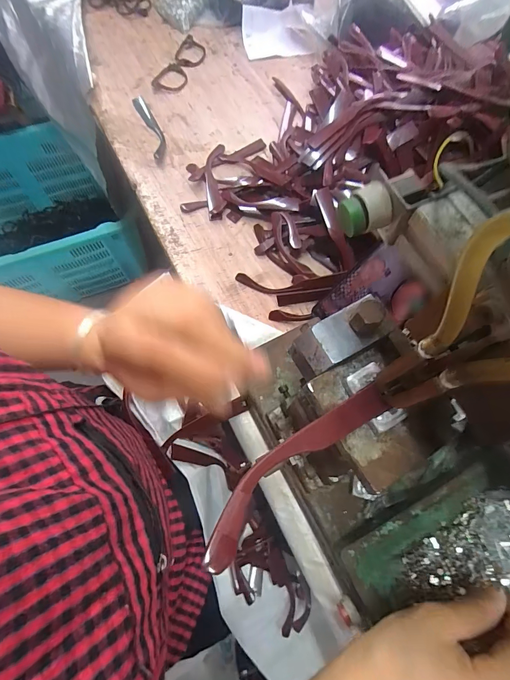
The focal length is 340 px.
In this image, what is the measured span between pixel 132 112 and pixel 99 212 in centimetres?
123.3

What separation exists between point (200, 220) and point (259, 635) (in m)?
0.666

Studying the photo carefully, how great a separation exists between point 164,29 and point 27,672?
3.361 feet

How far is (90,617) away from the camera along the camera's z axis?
0.187 meters

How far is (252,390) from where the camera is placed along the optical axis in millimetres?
396

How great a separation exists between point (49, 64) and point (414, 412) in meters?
1.428

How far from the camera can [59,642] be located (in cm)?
17.0

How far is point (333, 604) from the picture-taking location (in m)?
0.366

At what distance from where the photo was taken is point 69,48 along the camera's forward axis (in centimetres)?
67.9

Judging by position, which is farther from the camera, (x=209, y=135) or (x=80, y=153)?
(x=80, y=153)

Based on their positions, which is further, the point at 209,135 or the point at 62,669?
the point at 209,135

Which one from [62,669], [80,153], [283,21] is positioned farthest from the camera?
[80,153]

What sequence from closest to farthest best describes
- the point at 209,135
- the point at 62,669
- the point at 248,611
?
the point at 62,669 → the point at 248,611 → the point at 209,135

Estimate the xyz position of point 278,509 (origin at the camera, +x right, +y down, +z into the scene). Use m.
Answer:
(0.028, 0.198, 0.403)

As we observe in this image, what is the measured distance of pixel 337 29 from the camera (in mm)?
667

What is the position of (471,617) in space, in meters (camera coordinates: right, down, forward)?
(0.156, 0.199, 0.247)

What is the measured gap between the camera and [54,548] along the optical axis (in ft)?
0.607

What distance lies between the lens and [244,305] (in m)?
0.489

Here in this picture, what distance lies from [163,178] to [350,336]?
480 mm

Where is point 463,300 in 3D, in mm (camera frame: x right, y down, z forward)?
(76, -15, 126)

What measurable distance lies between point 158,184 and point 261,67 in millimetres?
389

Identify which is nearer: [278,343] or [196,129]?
[278,343]

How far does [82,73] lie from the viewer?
68.1 centimetres
